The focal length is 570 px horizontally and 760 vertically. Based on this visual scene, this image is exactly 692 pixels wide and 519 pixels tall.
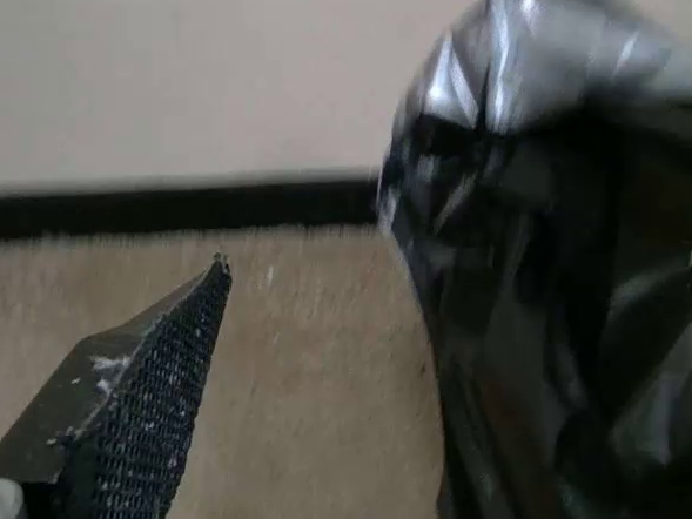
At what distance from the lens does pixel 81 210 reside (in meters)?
0.625

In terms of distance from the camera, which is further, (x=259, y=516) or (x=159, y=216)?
(x=159, y=216)

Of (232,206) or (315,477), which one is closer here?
(315,477)

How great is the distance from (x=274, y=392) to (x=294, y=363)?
0.028m

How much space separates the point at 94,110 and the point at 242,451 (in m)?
0.280

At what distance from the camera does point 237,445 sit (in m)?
0.497

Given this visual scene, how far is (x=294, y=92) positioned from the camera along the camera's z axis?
55.9 centimetres

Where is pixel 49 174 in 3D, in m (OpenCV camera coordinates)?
(-0.290, -0.064, 0.600)

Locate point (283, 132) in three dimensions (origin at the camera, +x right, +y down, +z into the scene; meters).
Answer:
(-0.061, -0.096, 0.582)

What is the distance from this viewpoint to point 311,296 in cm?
57.9

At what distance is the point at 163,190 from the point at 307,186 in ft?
0.481

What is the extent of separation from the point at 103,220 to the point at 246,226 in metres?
0.146

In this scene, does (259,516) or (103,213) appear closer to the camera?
(259,516)

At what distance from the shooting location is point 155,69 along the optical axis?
544 millimetres

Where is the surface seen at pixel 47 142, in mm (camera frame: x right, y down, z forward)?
(-284, -85, 581)

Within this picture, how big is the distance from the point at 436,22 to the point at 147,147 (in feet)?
0.980

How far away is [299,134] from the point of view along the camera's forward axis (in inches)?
22.98

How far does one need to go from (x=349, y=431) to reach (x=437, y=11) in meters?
0.292

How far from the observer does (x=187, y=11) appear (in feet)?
1.685

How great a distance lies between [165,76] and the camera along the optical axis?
54.9 cm

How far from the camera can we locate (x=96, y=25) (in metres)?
0.519
